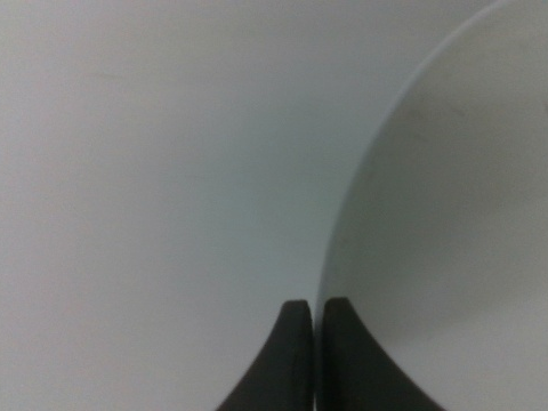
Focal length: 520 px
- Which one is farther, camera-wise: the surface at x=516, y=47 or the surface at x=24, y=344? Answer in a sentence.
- Out of the surface at x=516, y=47 and the surface at x=24, y=344, the one further from the camera is the surface at x=24, y=344.
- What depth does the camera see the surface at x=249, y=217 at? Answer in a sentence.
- From where the picture was taken, the surface at x=249, y=217 is about 26.2 centimeters away.
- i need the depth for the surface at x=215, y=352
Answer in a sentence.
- Looking through the camera, the surface at x=215, y=352 is about 24.5 centimeters away.
